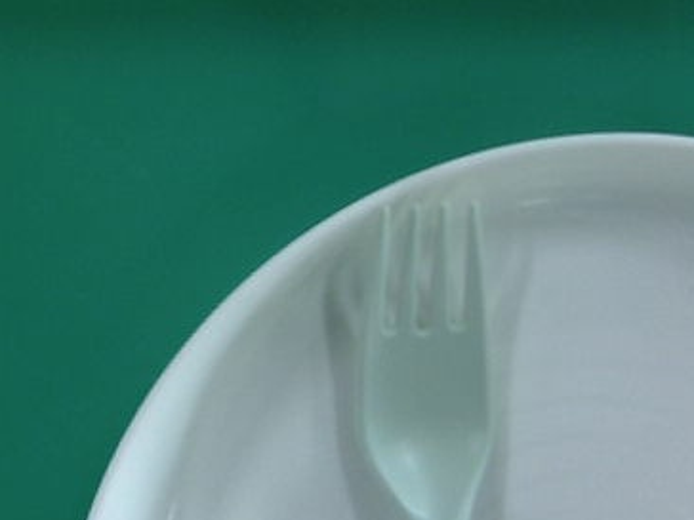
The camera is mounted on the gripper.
Q1. the depth at pixel x=143, y=378 (cm)? A rough figure will do.
A1. It's roughly 17 centimetres from the lens.

Q2. For this image, determine the depth of pixel x=479, y=469. Answer in cm. A rough figure will do.
A2. 17 centimetres or so.

Q3. distance from camera to pixel x=458, y=21 (cm)? A rough figure will do.
A3. I'd estimate 16 centimetres.

Q4. How far is it from pixel x=361, y=364 over to pixel x=641, y=275 (cm)? A rough figure will do.
A4. Approximately 6 centimetres.

Q5. From where this photo was taken, how far away is pixel x=361, y=364 (cm)? A rough figure will do.
A5. 16 centimetres.

Q6. Guess how far pixel x=492, y=124 is from the lens. Answer in cm. A rough figure will do.
A6. Maybe 17 centimetres.

